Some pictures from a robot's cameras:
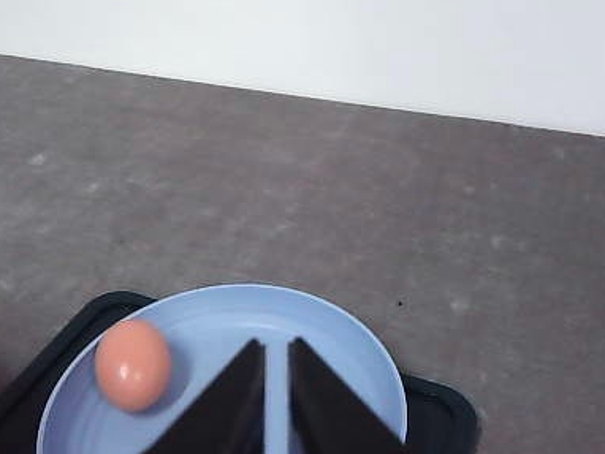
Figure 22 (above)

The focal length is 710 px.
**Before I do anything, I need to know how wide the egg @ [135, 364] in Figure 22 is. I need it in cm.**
4.4 cm.

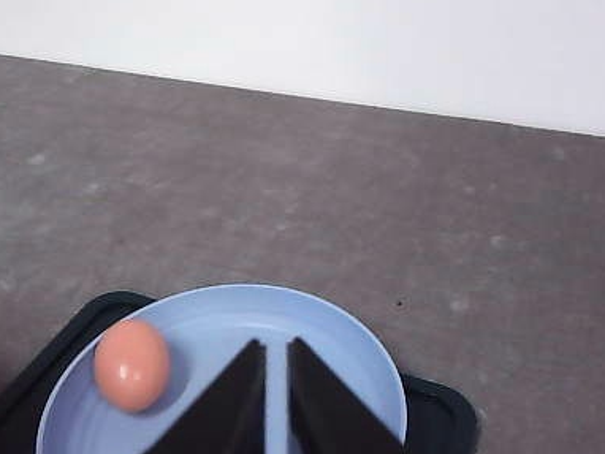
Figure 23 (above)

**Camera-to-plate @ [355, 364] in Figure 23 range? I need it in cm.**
43.0 cm.

